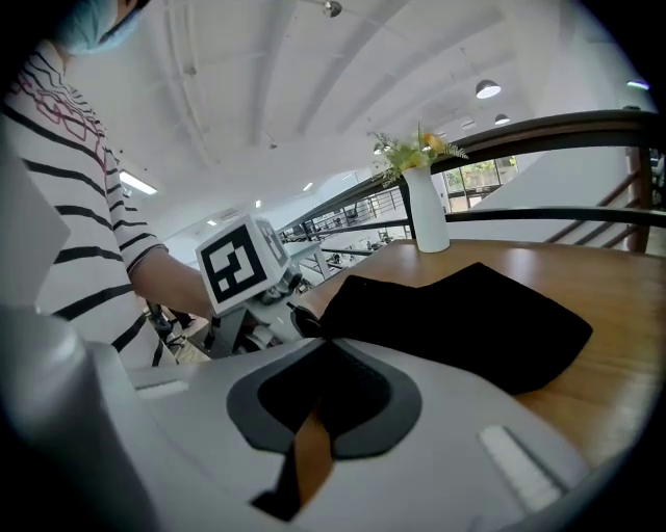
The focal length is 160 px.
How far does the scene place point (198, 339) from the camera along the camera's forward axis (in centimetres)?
13.6

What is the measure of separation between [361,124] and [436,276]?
536.4 cm

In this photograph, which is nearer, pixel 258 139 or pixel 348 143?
pixel 258 139

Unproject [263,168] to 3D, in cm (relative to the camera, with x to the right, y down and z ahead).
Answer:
(-181.8, -255.5, 377.9)

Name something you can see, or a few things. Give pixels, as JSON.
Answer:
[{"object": "cloth bag", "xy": [467, 316]}]

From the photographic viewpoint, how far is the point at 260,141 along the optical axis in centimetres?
325.3

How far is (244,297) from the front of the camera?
0.369 ft

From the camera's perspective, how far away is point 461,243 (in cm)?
37.2

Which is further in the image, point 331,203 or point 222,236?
point 331,203

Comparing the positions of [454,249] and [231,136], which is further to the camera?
[231,136]

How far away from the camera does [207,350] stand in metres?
0.132

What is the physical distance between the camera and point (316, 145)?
154.86 inches

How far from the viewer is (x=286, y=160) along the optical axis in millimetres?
3877

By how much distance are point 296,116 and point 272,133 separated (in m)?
0.726

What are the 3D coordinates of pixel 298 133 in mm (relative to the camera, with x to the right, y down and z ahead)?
(-859, -3448, 3506)

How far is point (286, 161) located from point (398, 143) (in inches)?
180.06

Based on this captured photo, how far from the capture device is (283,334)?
133 mm

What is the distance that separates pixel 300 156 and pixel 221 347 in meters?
4.957
